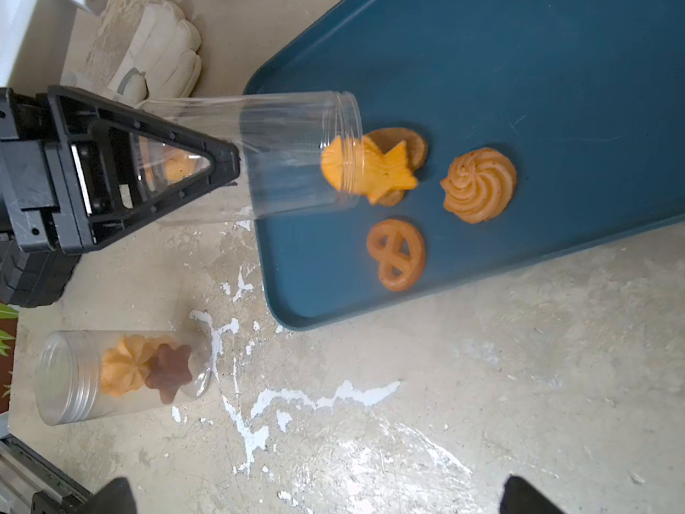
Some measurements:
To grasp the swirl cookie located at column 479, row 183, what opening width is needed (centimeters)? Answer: About 3.9 cm
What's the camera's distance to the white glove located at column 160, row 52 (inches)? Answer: About 16.5 in
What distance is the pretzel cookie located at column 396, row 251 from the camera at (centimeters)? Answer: About 25.0 cm
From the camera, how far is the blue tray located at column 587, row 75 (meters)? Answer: About 0.200 m
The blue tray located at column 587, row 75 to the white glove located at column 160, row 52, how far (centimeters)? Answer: About 41.5 cm
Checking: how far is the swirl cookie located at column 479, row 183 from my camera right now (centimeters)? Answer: About 21.5 cm
